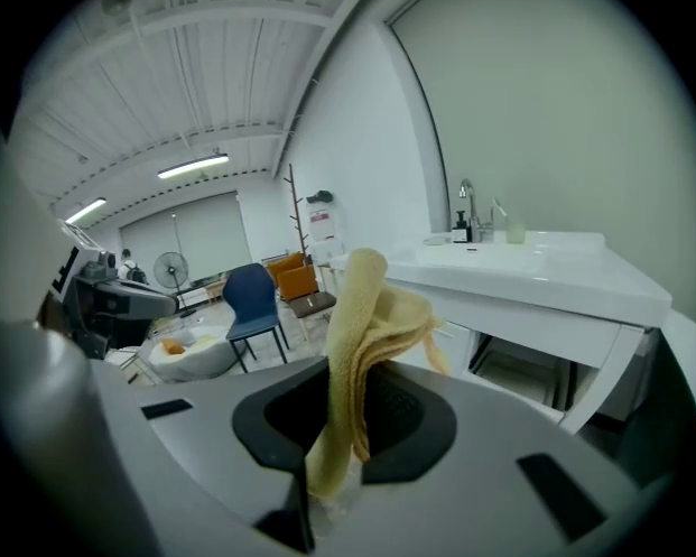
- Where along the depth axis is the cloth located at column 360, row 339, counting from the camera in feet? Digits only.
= 0.3
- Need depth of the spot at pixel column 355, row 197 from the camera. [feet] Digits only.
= 4.4
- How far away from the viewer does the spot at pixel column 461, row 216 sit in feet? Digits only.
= 2.1
